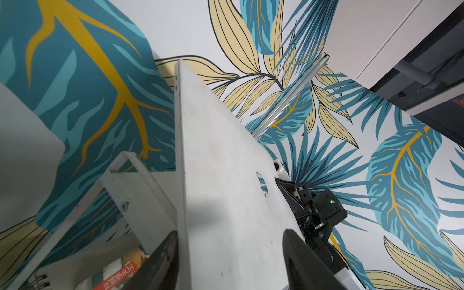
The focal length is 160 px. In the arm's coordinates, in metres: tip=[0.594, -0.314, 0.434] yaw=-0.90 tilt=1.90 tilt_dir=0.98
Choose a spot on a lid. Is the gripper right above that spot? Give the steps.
Lid: pixel (226, 176)
Going straight down, the gripper lands at: (215, 255)
Gap right in the picture: about -0.018 m (measured in the arm's xy plane; from this camera angle, the point appears right of the landing spot)
Gap up in the picture: about 0.058 m
Picture right, in the arm's axes = (cos(yaw), sin(yaw)) = (cos(-0.90), sin(-0.90)) = (0.622, -0.783)
Picture up, in the arm's axes = (-sin(yaw), cos(yaw)) = (0.783, 0.622)
Move = gap right * picture right + gap up * picture up = -0.018 * (0.622, -0.783) + 0.058 * (0.783, 0.622) = (0.034, 0.050) m
New position = tip + move = (0.594, -0.314) + (0.034, 0.050) = (0.628, -0.264) m
Distance to move = sqrt(0.034^2 + 0.050^2) = 0.060 m
Lined up (within 0.02 m)? 0.060 >= 0.02, so no
